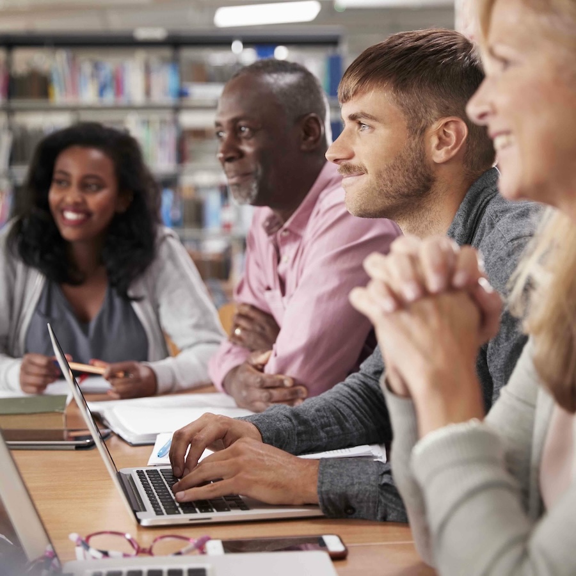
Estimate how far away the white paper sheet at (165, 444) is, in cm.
122.7
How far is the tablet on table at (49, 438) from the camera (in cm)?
141.0
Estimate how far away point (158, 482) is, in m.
0.984
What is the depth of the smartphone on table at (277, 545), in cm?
87.2
